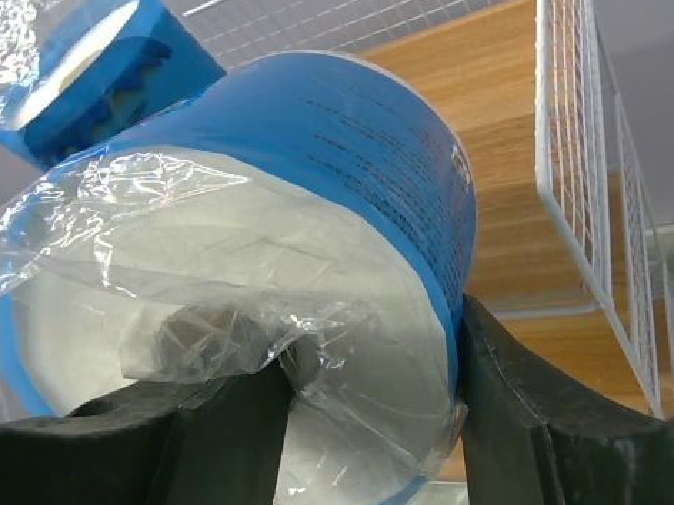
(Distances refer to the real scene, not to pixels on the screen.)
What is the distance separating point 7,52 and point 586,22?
267mm

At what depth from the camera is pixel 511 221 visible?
22.7 centimetres

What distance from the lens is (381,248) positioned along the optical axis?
4.21 inches

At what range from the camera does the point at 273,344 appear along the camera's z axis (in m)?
0.114

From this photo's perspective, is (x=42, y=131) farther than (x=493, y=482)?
Yes

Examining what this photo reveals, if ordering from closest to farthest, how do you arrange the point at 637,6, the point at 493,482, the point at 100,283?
the point at 493,482, the point at 100,283, the point at 637,6

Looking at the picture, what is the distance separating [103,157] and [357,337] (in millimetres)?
59

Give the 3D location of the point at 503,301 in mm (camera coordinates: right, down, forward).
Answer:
(66, 19, 217)

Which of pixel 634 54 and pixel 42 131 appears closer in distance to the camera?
pixel 42 131

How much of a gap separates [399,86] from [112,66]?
16.6cm

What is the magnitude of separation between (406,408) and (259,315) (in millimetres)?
37

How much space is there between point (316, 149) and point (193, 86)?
7.89 inches

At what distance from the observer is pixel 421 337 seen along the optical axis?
0.367ft

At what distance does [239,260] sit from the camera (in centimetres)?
11.0

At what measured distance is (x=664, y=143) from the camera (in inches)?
19.59

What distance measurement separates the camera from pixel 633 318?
0.910ft

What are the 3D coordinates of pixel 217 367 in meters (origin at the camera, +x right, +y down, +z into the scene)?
(-0.020, 0.019, 0.098)

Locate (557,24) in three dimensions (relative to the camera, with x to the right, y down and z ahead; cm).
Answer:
(8.9, -9.2, 21.5)

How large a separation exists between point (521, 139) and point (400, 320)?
0.166 m

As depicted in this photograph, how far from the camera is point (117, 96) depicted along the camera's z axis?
0.266m

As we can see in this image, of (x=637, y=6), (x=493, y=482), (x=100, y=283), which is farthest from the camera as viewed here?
(x=637, y=6)

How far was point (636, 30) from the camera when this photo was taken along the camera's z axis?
0.401 meters

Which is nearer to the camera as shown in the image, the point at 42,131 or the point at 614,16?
the point at 42,131
